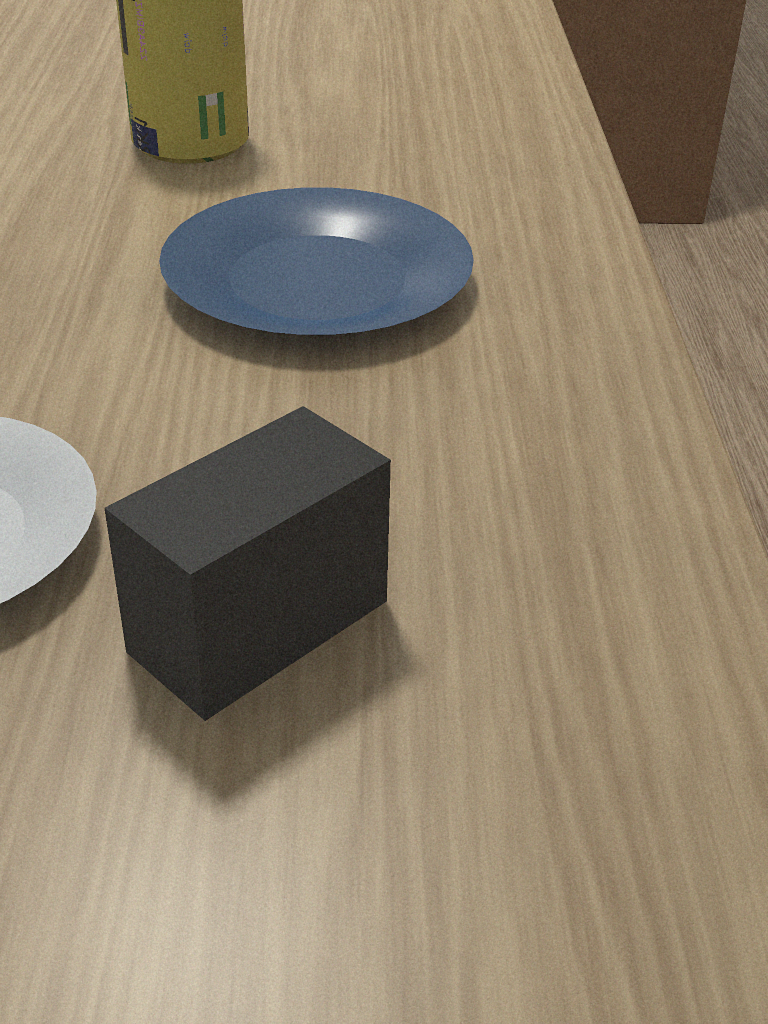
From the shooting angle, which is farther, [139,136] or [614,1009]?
[139,136]

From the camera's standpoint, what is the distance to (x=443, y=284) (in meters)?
0.741

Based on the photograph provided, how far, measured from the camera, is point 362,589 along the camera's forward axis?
1.746 feet

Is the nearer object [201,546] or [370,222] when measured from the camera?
[201,546]

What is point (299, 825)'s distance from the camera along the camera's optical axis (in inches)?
18.02

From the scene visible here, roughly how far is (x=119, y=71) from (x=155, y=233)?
29.5 cm

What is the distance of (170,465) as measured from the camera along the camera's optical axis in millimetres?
624

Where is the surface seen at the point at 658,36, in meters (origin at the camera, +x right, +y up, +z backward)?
(0.446, 0.772, -2.074)

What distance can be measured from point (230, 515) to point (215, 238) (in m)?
0.359

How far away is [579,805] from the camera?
46.7cm

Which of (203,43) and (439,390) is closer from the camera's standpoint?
(439,390)

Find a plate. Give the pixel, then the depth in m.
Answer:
[316, 261], 0.782 m

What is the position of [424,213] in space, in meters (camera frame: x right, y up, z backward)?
(0.026, 0.189, -0.807)

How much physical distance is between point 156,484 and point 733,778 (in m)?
0.244

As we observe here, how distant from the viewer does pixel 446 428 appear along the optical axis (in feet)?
2.142

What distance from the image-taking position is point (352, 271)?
77.3 cm

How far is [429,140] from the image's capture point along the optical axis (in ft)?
3.088

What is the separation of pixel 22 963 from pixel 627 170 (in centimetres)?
202.3
